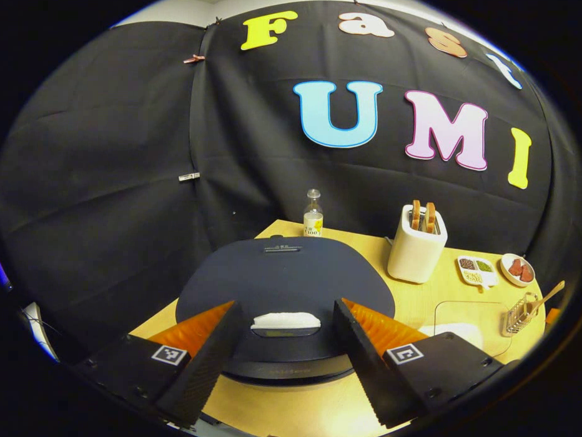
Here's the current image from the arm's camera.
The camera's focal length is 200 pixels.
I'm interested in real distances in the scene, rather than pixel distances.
The direct distance between pixel (363,89) and pixel (373,241) works out to 63.4 centimetres.
The estimated depth of pixel (182,162) from the camera is 79.8 centimetres.
Comparing how far pixel (368,237) and pixel (200,157) are from the camera, the nearer is pixel (368,237).
Measured from the camera, pixel (214,168) is 89.5 centimetres away.
Between pixel (368,237) and pixel (214,168), the distance is 77.4 centimetres.
Seen from the camera, pixel (234,304) lies at a depth of 14.0 centimetres.
The 3D distance between pixel (234,304) and pixel (200,157) comes to 93.5 centimetres.
